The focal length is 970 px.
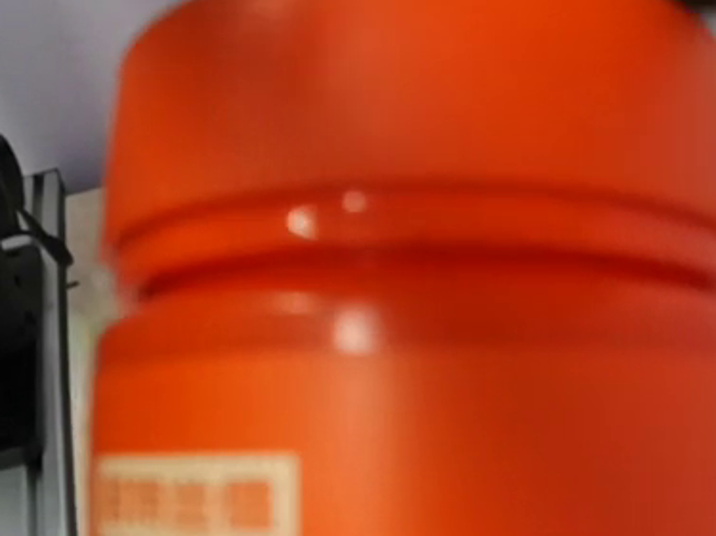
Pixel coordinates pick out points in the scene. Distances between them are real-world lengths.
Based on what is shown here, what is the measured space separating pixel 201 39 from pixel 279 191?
0.54 inches

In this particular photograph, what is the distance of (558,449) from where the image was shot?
4.9 cm

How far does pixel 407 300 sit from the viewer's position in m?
0.051

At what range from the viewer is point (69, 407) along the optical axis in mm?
499

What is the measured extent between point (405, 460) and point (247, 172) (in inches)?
0.75

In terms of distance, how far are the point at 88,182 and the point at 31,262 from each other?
14.8cm

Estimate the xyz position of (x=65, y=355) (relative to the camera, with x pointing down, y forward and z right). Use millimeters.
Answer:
(49, 537, -164)

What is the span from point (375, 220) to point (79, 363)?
0.507 m

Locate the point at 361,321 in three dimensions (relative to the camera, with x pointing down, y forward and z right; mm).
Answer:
(3, 51, 0)

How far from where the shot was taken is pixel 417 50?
54mm

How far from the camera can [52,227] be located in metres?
0.658

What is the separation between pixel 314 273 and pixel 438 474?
1.3 centimetres

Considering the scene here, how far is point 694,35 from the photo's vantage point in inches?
2.40

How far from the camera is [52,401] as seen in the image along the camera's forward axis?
0.501 meters

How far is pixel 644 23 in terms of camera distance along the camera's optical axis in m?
0.058

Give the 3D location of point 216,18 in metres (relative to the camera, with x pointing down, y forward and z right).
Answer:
(-0.016, 0.061, -0.009)

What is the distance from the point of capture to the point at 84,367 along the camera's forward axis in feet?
1.729

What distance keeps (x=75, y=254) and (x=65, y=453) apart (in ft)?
0.625
